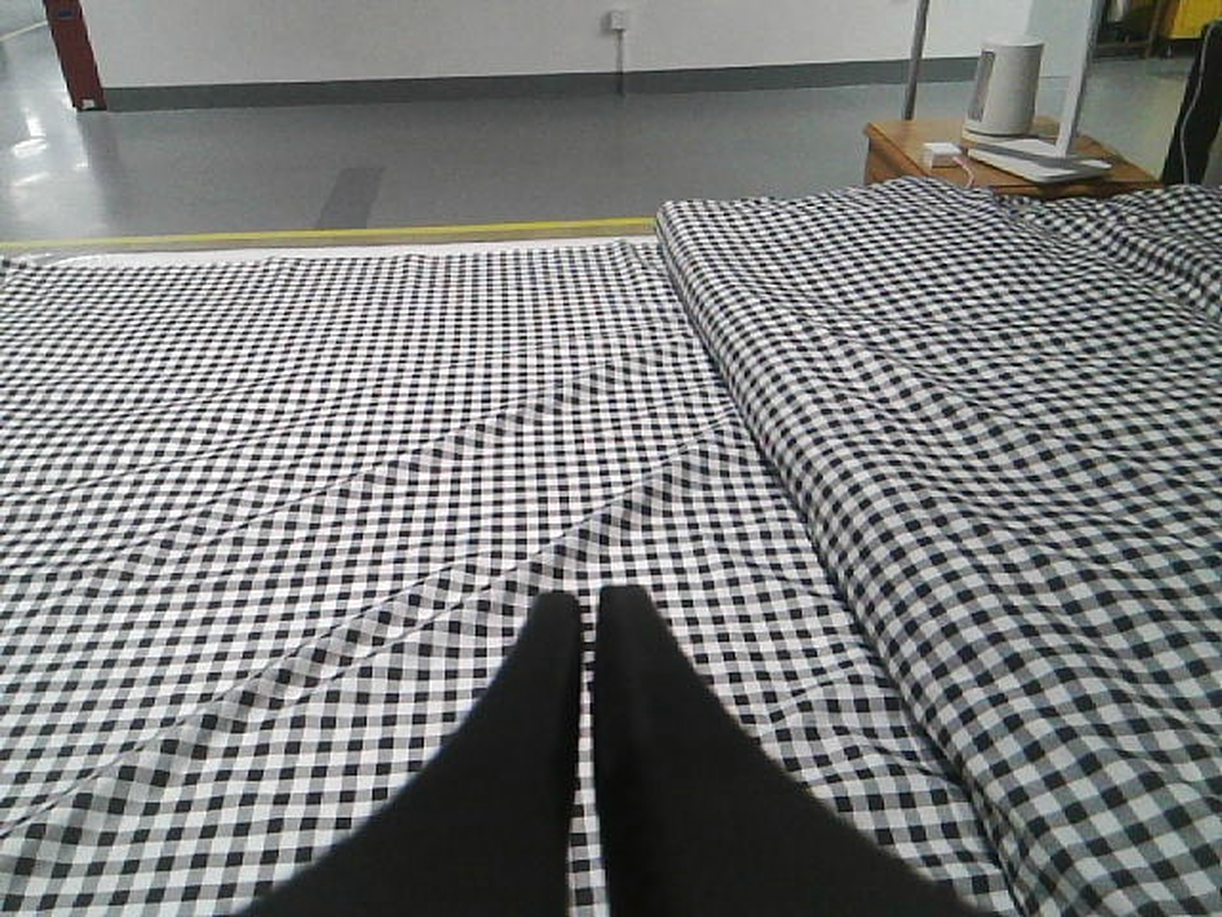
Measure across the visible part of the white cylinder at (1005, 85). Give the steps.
Actual size ≈ 11.3 cm
Edge pixels: (976, 82), (1036, 90)
Apparent size = √((1036 - 976)² + (90 - 82)²) = 61 px
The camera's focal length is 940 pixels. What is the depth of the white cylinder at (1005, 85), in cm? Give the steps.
Distance = focal length · actual size / apparent size = 940 · 11.3 / 61 = 174.1 cm
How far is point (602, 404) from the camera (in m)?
1.05
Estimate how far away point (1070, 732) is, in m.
0.54
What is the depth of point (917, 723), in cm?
64.0
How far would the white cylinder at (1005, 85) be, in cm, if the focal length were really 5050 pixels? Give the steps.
Distance = focal length · actual size / apparent size = 5050 · 11.3 / 61 = 935.5 cm
